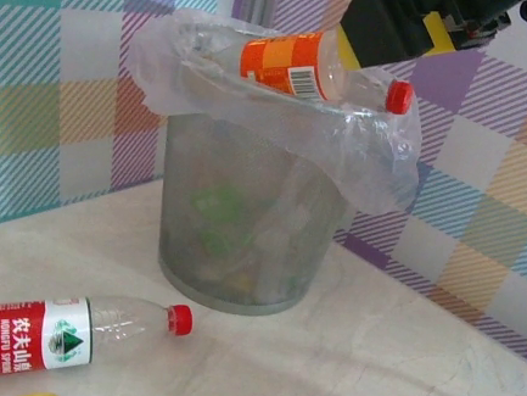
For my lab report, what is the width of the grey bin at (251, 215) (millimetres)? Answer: 207 mm
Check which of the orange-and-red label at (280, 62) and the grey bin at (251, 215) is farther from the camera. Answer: the grey bin
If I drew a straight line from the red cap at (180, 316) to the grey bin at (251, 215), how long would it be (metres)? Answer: 0.128 m
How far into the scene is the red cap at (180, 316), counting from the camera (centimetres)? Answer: 49.6 cm
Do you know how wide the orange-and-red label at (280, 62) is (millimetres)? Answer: 47 mm
